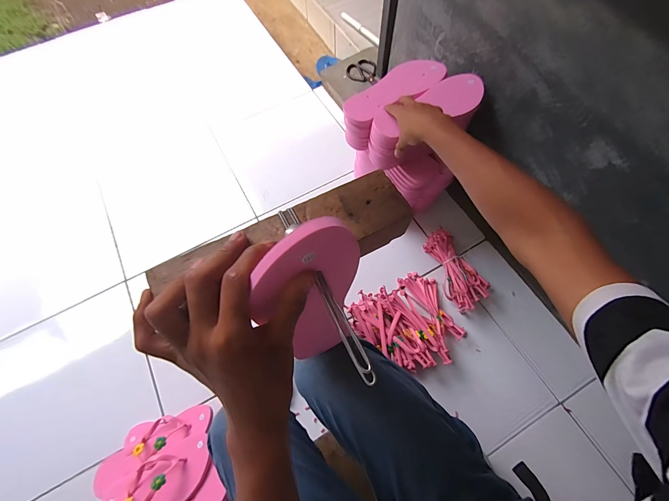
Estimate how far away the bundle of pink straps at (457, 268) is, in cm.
80.4
